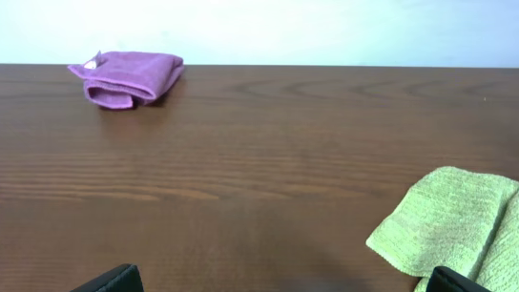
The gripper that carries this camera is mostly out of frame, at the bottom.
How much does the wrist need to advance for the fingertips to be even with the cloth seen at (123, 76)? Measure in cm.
37.9 centimetres

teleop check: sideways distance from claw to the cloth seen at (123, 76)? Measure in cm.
Left: 22.5 centimetres

